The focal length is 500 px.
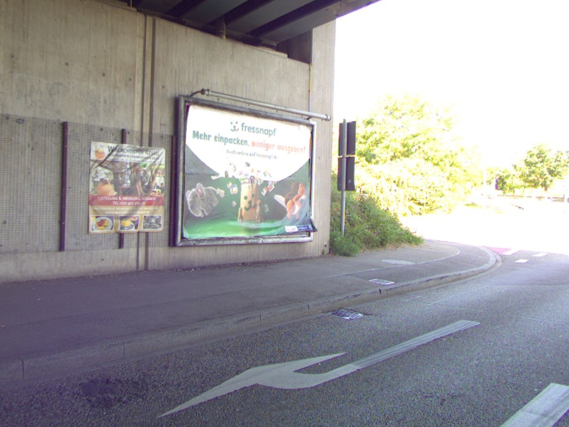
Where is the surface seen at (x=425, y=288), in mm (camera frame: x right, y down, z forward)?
(2543, 1313, 9591)

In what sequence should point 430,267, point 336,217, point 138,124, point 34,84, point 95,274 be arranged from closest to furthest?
1. point 34,84
2. point 95,274
3. point 138,124
4. point 430,267
5. point 336,217

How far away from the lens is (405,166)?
51.2 meters

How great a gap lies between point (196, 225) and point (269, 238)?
1.96m

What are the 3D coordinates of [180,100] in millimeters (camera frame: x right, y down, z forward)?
(-1925, -2013, 9152)

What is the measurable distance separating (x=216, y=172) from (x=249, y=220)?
4.32ft

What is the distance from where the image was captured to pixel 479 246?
19.0 m

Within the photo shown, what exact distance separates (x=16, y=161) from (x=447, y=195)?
49.2 metres

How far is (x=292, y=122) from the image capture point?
1140 centimetres

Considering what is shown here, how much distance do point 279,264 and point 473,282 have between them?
3.91m

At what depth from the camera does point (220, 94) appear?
9.20m

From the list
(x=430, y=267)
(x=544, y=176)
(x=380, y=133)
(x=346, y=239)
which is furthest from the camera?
(x=380, y=133)

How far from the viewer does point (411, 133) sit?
194 feet

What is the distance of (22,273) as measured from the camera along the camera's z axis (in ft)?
24.0

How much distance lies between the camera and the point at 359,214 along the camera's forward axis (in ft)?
52.5

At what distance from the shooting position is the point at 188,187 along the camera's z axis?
934 cm

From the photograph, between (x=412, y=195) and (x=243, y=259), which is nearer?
(x=243, y=259)

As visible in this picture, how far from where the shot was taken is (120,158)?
27.7 feet

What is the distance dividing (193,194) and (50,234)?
2.79 m

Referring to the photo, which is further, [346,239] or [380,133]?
[380,133]

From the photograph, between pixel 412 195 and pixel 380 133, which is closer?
pixel 412 195

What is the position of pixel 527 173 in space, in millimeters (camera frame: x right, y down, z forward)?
(29432, -4797, 65365)

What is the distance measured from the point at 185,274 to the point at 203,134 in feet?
8.78
